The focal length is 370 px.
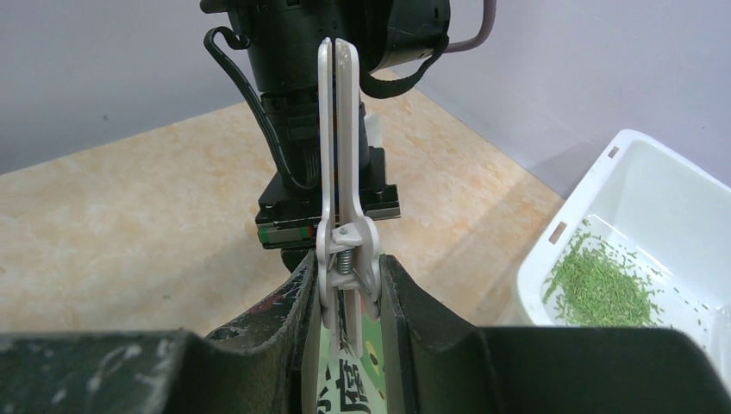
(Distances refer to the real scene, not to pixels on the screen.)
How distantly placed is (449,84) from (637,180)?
352 millimetres

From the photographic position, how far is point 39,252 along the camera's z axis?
1.184ft

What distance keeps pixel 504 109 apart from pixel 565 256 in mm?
279

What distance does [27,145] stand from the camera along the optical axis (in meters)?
0.453

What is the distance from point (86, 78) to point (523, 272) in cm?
53.7

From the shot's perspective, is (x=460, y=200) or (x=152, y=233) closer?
(x=152, y=233)

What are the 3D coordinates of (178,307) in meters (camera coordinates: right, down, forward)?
(-0.183, 0.095, 0.360)

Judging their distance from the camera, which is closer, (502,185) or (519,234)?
(519,234)

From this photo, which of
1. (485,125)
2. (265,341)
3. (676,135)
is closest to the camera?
(265,341)

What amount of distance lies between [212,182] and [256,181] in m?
0.054

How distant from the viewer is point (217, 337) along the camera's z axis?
0.229ft

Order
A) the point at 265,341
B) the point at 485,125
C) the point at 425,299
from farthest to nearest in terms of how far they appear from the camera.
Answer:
the point at 485,125 → the point at 425,299 → the point at 265,341

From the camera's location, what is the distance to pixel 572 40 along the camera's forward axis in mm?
545

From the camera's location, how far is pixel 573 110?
58.7 centimetres

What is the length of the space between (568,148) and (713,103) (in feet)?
0.604

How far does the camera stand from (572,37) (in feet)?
1.782

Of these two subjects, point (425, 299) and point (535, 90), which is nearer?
point (425, 299)

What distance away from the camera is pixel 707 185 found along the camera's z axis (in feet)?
1.608

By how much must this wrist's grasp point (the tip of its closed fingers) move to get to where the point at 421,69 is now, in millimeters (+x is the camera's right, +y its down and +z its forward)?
(40, -110, 88)

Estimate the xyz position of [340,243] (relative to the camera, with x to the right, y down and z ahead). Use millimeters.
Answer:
(-9, 12, 131)

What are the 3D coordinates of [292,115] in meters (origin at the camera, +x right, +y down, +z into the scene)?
(-0.038, -0.049, 0.194)

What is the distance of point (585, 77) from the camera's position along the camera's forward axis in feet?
1.819

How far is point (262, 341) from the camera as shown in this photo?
65 mm

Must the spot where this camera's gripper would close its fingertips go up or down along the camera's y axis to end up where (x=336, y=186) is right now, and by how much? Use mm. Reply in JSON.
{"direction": "up", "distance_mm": 29}

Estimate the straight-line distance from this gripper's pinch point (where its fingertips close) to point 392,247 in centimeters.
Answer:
32.6

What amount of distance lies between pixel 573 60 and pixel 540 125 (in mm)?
111

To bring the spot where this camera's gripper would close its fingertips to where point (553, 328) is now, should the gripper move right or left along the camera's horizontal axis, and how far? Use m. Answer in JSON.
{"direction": "right", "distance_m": 0.022}
